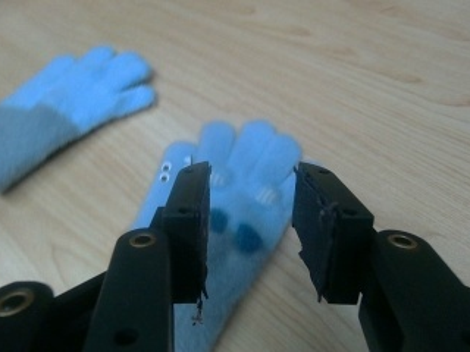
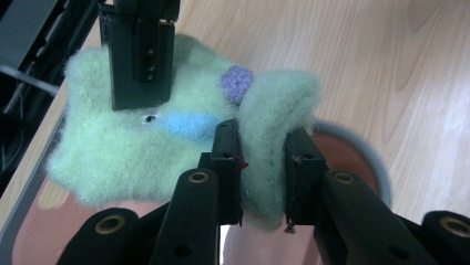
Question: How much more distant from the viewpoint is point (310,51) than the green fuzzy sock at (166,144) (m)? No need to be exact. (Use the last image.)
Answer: 0.16m

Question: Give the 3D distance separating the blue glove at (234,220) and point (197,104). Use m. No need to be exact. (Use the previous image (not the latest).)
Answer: 0.09m

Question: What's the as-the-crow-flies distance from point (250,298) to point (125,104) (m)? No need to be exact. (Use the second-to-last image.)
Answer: 0.14m

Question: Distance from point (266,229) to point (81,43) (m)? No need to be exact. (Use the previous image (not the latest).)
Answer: 0.21m

